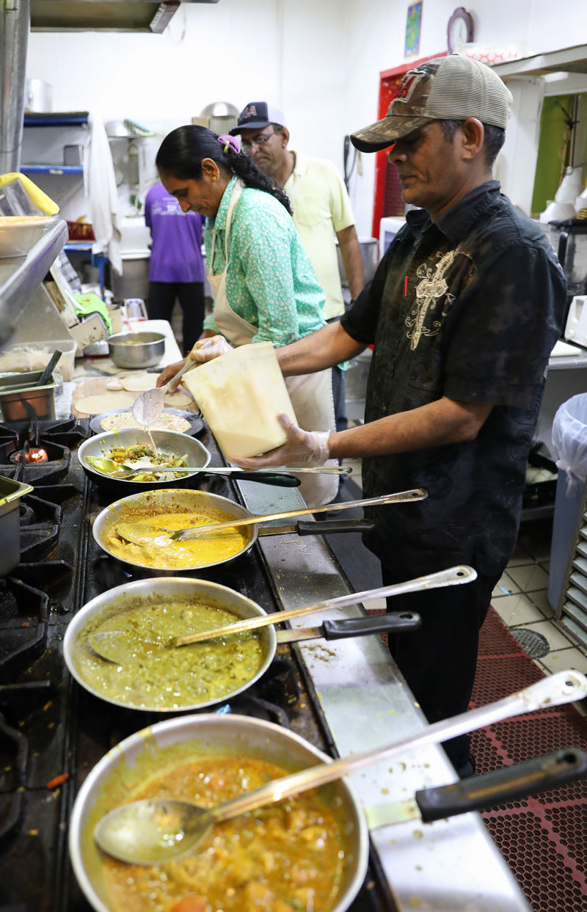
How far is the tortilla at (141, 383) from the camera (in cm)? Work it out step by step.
Edges: (120, 381), (158, 375)
Real span parallel to the image plane: about 16.4 cm
Span in the image = sqrt((158 - 120)^2 + (381 - 375)^2) = 38 px
Focal length: about 660 px
Distance = focal length * real span / span in the image = 660 * 16.4 / 38 = 284.8 cm
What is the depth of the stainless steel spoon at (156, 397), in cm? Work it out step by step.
Edges: (189, 356), (142, 426)
Real span parallel to the image plane: about 26.4 cm
Span in the image = sqrt((189 - 142)^2 + (426 - 356)^2) = 84 px
Distance = focal length * real span / span in the image = 660 * 26.4 / 84 = 207.4 cm
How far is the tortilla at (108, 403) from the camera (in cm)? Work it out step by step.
Edges: (73, 409), (136, 396)
Real span parallel to the image plane: about 25.0 cm
Span in the image = sqrt((136 - 73)^2 + (409 - 396)^2) = 64 px
Distance = focal length * real span / span in the image = 660 * 25.0 / 64 = 257.8 cm
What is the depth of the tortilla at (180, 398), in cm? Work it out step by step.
Edges: (165, 402), (196, 407)
Real span parallel to the image plane: about 12.6 cm
Span in the image = sqrt((196 - 165)^2 + (407 - 402)^2) = 31 px
Distance = focal length * real span / span in the image = 660 * 12.6 / 31 = 268.3 cm
